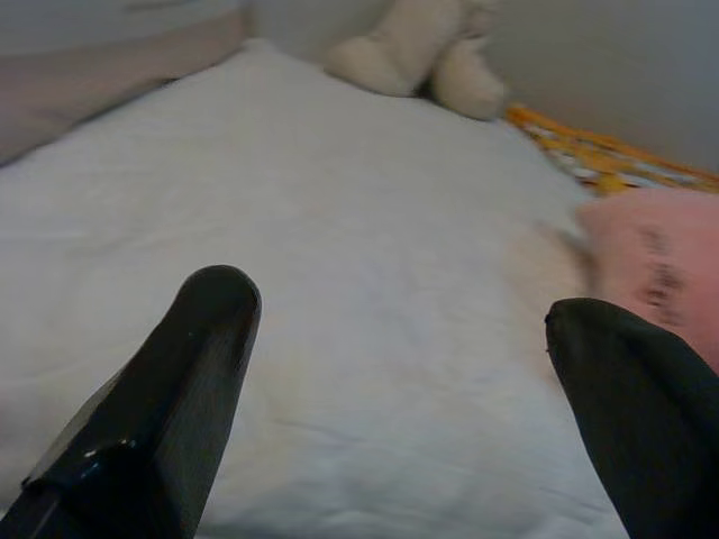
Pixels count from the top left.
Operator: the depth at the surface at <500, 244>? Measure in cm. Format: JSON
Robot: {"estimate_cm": 57.8}
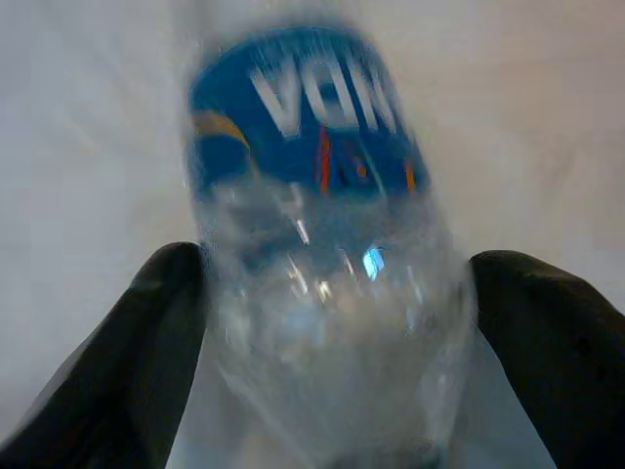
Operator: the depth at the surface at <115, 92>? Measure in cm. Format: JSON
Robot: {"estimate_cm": 16.3}
